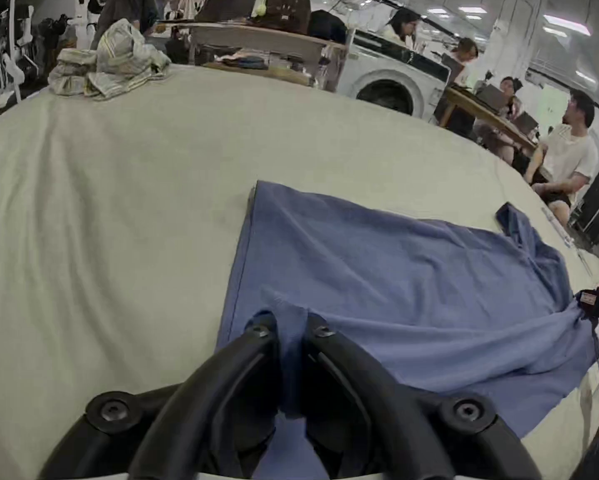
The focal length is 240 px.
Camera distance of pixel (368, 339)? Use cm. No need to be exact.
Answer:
About 15 cm.
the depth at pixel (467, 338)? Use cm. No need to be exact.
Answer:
About 17 cm.
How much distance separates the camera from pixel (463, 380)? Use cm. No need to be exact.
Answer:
About 14 cm.
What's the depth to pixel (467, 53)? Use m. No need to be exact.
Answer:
About 1.31 m.
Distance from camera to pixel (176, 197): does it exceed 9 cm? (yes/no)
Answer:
Yes.
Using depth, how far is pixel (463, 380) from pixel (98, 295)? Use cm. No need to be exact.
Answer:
About 29 cm.
